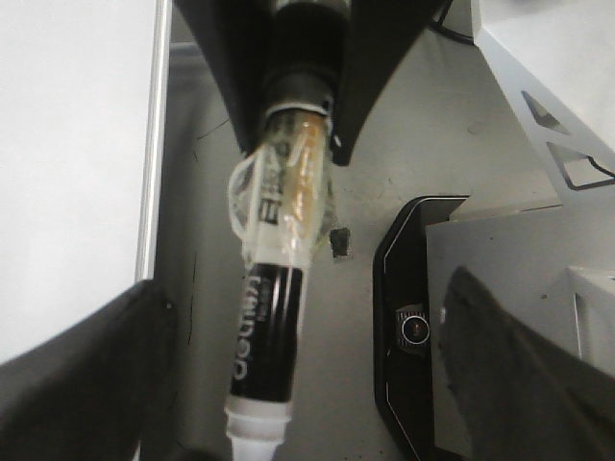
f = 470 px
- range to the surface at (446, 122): 1134 mm.
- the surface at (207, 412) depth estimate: 1020 mm.
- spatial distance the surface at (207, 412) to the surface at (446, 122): 855 mm.
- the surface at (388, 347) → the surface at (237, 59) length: 900 mm.
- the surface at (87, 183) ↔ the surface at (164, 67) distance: 142 mm.
